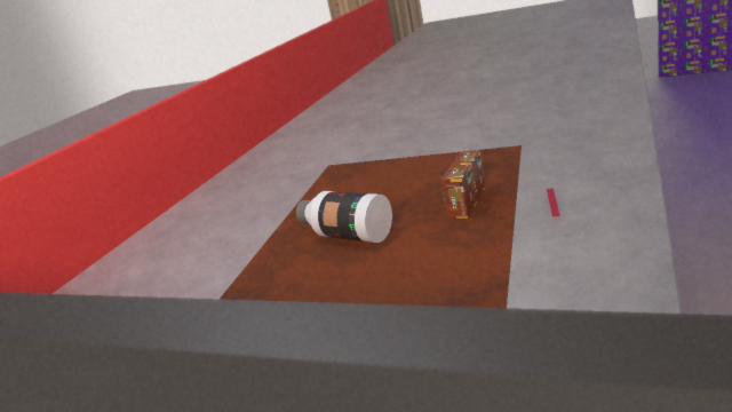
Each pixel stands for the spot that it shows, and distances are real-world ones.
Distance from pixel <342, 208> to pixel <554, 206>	0.250 m
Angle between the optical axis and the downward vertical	67 deg
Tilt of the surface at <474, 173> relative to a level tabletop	89 deg
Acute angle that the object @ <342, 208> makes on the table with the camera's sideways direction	34 deg
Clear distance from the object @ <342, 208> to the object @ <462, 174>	0.065 m
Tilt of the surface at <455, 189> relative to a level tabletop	90 deg
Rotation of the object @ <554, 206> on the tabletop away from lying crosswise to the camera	80 deg
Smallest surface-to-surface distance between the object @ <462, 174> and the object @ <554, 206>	0.082 m
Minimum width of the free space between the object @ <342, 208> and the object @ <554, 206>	0.188 m
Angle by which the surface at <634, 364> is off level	0 deg
